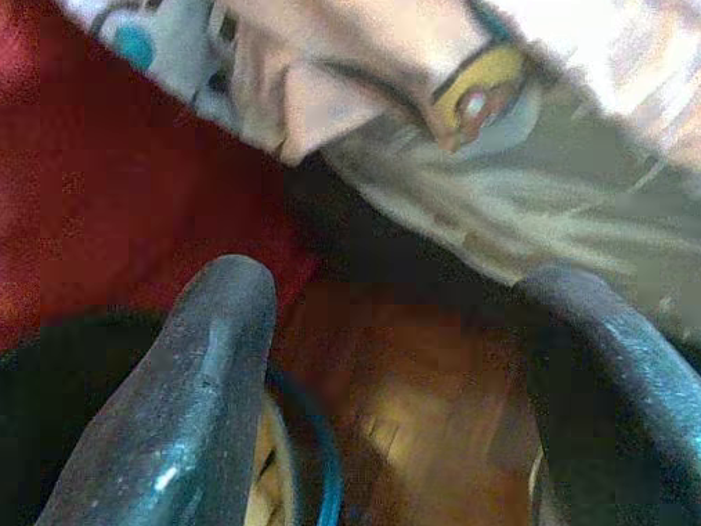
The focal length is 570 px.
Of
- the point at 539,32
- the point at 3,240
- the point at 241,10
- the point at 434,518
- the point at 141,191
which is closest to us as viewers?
the point at 539,32

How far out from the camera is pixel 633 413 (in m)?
0.063

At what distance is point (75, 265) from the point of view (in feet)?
1.490

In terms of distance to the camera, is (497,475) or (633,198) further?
(497,475)

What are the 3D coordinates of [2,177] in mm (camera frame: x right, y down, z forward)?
(-239, -58, 379)

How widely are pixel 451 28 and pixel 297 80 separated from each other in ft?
0.296

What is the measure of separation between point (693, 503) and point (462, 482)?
1.918 feet

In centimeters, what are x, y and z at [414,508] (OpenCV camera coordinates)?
(6.7, 26.2, 59.2)

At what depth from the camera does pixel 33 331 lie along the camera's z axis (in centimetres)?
44.3

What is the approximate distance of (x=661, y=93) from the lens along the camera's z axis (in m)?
0.255

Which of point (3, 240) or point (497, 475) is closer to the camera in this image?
point (3, 240)

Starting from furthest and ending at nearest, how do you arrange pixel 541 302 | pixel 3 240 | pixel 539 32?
pixel 3 240
pixel 539 32
pixel 541 302

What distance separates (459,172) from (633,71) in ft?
0.402

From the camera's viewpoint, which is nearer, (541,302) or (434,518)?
(541,302)

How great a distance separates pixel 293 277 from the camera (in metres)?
0.708

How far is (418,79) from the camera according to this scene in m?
0.265

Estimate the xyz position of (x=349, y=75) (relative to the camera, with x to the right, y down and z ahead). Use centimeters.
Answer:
(-0.1, -9.9, 29.3)

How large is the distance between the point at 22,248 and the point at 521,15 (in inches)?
14.83

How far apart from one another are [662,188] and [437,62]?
0.495ft

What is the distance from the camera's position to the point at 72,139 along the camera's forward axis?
0.410 meters

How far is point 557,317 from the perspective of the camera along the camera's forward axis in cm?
8.4

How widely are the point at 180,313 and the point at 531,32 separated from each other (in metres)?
0.225

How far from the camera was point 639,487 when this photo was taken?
0.062 meters
